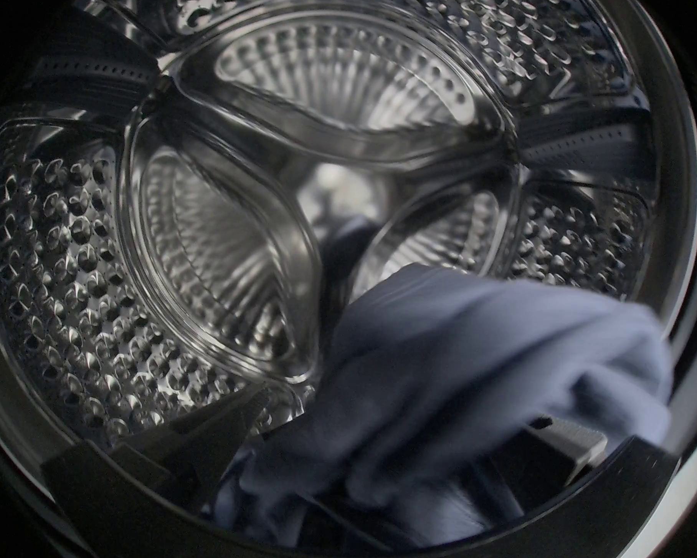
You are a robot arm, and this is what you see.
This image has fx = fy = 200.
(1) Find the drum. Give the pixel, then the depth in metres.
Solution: (217, 244), 0.19 meters
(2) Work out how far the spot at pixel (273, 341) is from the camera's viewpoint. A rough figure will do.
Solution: around 0.25 meters
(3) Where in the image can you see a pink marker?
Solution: no pink marker in this image
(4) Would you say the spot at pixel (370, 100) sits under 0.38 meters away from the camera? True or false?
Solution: true
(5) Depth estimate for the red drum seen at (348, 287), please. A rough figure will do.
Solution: not visible
